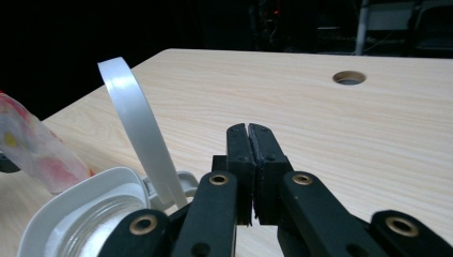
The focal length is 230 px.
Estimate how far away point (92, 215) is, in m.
0.16
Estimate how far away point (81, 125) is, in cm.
45.5
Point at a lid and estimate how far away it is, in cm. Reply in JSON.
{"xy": [136, 125], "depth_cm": 9.0}
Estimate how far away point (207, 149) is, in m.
0.32
